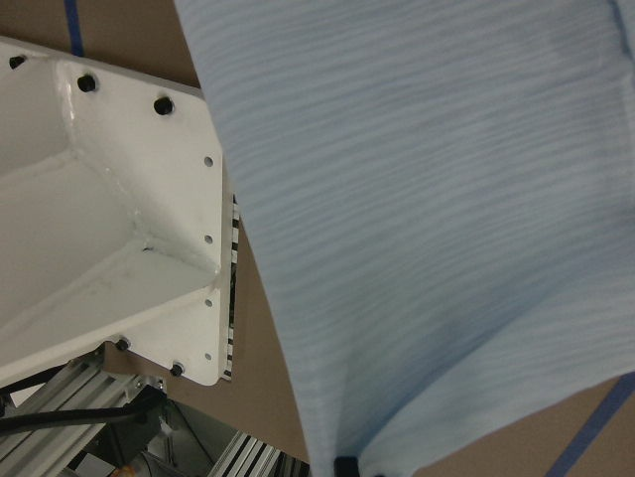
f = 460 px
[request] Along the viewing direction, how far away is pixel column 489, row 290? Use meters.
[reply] 0.234
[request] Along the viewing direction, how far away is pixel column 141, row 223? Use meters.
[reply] 0.374
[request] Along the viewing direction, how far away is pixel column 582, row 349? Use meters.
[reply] 0.225
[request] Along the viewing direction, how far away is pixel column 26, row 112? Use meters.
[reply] 0.328
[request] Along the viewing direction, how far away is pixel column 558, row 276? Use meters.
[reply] 0.226
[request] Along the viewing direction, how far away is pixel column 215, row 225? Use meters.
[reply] 0.342
